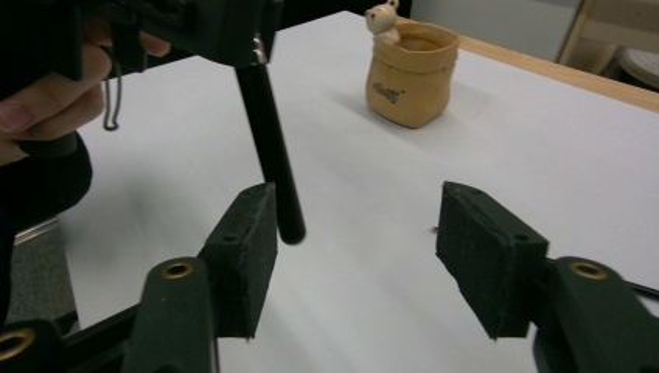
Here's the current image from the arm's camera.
Input: What's the camera depth reading for the tan cup located at (x=407, y=83)? Use centimeters. A rough figure will do.
Output: Looks like 30 centimeters.
Input: check: width of the tan cup located at (x=407, y=83) < 20 centimeters?
Output: Yes
